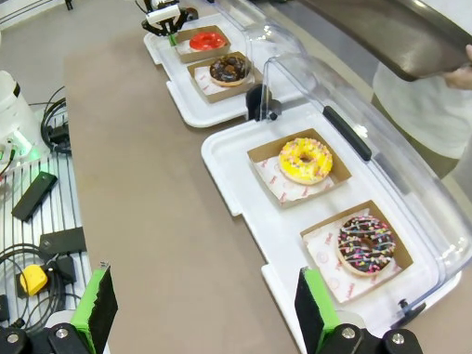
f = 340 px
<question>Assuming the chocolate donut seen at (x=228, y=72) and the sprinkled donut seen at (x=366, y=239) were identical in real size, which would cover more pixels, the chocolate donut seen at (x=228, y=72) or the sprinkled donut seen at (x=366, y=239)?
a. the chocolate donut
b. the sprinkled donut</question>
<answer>b</answer>
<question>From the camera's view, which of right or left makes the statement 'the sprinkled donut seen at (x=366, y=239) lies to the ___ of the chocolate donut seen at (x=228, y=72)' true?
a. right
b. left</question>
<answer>a</answer>
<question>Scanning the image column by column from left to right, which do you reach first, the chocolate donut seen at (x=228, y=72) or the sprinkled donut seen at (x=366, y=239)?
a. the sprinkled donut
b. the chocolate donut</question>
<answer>b</answer>
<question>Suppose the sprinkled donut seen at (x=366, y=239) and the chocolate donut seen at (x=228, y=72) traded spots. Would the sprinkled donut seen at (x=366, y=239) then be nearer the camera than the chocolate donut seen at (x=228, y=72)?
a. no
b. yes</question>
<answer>a</answer>
